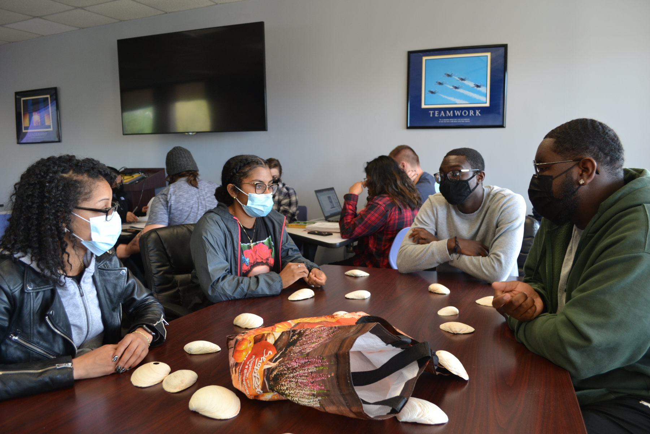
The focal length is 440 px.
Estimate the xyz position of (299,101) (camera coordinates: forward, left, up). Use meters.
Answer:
(4.60, 0.27, 1.21)

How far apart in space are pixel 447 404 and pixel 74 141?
6.33m

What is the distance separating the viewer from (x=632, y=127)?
3477mm

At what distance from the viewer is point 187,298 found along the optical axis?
191 cm

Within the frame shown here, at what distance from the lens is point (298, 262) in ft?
6.45

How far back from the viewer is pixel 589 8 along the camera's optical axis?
3467 mm

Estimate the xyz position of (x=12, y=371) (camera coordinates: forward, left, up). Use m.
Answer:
(0.91, 0.65, -0.32)

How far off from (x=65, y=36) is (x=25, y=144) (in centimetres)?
169

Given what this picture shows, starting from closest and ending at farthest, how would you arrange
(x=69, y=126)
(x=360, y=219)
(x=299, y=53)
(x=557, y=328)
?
(x=557, y=328)
(x=360, y=219)
(x=299, y=53)
(x=69, y=126)

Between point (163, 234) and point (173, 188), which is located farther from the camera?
point (173, 188)

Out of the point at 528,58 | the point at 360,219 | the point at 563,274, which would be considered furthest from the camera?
the point at 528,58

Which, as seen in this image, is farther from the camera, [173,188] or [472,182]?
[173,188]

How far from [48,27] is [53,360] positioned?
19.8 feet

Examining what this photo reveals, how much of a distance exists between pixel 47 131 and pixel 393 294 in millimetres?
6238

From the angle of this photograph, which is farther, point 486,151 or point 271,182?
point 486,151

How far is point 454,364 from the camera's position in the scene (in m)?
0.96

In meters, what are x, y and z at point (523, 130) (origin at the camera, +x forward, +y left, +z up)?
(3.78, -1.72, 0.75)

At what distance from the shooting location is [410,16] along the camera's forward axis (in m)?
3.99

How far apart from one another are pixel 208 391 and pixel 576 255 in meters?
1.02

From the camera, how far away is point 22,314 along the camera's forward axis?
1.11 m

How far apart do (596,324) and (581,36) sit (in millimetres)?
3384

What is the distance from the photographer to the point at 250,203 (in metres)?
1.89

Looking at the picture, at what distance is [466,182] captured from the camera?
193 cm
